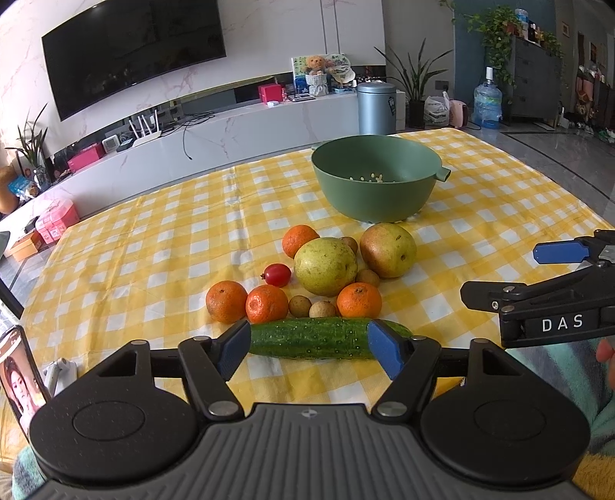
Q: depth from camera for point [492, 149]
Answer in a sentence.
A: In this image, the depth of point [492, 149] is roughly 0.608 m.
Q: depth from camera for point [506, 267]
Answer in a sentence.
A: In this image, the depth of point [506, 267] is roughly 0.310 m.
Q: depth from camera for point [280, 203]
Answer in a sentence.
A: In this image, the depth of point [280, 203] is roughly 0.474 m.
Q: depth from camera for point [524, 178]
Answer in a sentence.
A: In this image, the depth of point [524, 178] is roughly 0.483 m.
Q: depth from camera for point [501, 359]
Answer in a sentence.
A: In this image, the depth of point [501, 359] is roughly 0.075 m.
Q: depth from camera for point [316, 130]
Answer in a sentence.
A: In this image, the depth of point [316, 130] is roughly 1.773 m.
